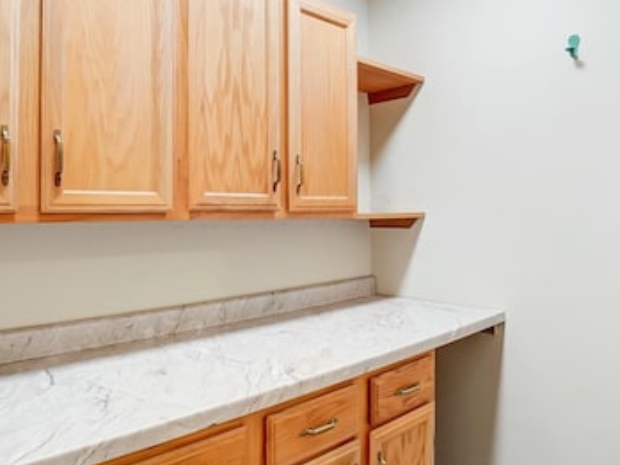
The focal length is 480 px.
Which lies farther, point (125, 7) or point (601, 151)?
point (601, 151)

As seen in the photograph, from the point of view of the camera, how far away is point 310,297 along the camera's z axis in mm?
2203

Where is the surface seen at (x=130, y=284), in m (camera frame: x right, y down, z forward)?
(-0.62, 0.18, 1.62)

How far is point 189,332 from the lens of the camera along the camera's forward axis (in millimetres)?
1750

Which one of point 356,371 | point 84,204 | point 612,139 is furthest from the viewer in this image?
point 612,139

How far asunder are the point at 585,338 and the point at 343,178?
3.57 feet

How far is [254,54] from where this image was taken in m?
1.57

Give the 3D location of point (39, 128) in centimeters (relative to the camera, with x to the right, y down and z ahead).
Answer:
(-66, -25, 112)

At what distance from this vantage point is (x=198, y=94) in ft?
4.66

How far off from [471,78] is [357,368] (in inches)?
54.7

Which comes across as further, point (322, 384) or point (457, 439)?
point (457, 439)

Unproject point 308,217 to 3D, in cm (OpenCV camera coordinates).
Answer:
(-1, -6, 178)

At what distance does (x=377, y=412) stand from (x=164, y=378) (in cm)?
69

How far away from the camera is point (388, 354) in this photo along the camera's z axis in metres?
1.54

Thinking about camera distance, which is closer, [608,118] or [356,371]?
[356,371]

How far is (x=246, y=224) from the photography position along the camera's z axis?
1.98 m

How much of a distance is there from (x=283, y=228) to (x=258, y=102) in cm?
68

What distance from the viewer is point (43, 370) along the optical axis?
51.4 inches

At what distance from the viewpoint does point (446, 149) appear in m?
2.23

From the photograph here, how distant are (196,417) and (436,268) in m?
1.51

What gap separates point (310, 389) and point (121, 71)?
99 centimetres

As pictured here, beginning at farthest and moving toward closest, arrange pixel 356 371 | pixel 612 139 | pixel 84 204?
pixel 612 139 > pixel 356 371 > pixel 84 204

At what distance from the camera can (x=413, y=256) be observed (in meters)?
2.38
